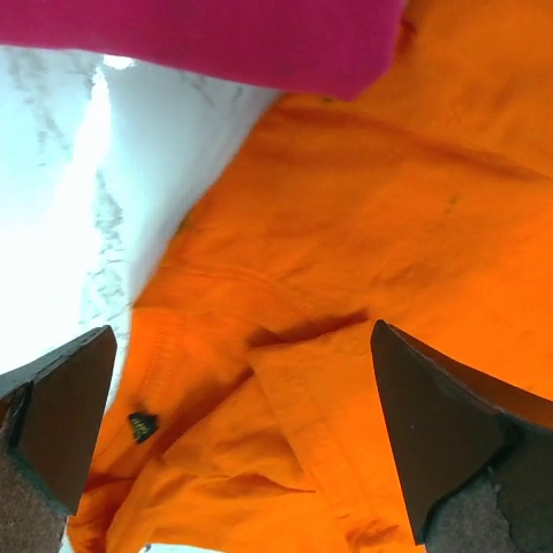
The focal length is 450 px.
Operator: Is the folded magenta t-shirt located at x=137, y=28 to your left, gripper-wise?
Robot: yes
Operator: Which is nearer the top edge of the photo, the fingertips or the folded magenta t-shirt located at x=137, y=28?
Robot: the folded magenta t-shirt located at x=137, y=28
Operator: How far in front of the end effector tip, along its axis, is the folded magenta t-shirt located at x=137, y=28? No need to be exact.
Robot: 4 cm
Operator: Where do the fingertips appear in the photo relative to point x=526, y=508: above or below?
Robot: above
